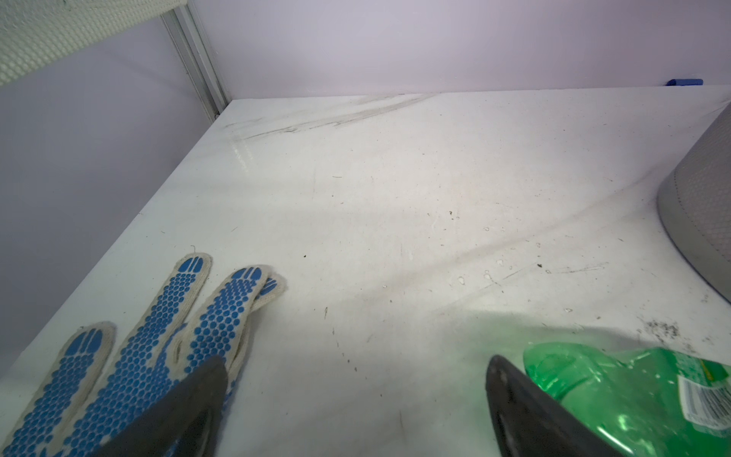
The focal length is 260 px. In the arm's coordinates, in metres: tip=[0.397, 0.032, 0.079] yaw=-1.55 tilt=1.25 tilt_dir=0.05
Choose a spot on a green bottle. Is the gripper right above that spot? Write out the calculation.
Green bottle: pixel (651, 398)
Spot straight below the gripper: (366, 412)
Offset right in the picture ≈ 0.119 m
Offset up in the picture ≈ -0.004 m
Picture right, in the arm's axes = (cos(yaw), sin(yaw)) = (cos(-1.55), sin(-1.55)) = (0.021, -1.000)
Picture up, in the arm's axes = (-sin(yaw), cos(yaw)) = (1.000, 0.021)
Move = offset right · picture right + offset up · picture up = 0.119 · (0.021, -1.000) + (-0.004) · (1.000, 0.021) = (-0.002, -0.119) m
Target = tip + move = (0.397, 0.032) + (-0.002, -0.119) = (0.395, -0.087) m
Length of the move = √((-0.002)² + (-0.119)²) = 0.119 m
Lined up (within 0.02 m)? 0.119 ≥ 0.02, so no
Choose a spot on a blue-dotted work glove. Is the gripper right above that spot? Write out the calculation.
Blue-dotted work glove: pixel (69, 419)
Spot straight below the gripper: (366, 412)
Offset right in the picture ≈ -0.163 m
Offset up in the picture ≈ 0.000 m
Picture right, in the arm's axes = (cos(yaw), sin(yaw)) = (cos(-1.55), sin(-1.55)) = (0.021, -1.000)
Picture up, in the arm's axes = (-sin(yaw), cos(yaw)) = (1.000, 0.021)
Move = offset right · picture right + offset up · picture up = -0.163 · (0.021, -1.000) + 0.000 · (1.000, 0.021) = (-0.003, 0.163) m
Target = tip + move = (0.397, 0.032) + (-0.003, 0.163) = (0.394, 0.195) m
Length of the move = √((-0.003)² + 0.163²) = 0.163 m
Lined up (within 0.02 m)? 0.163 ≥ 0.02, so no
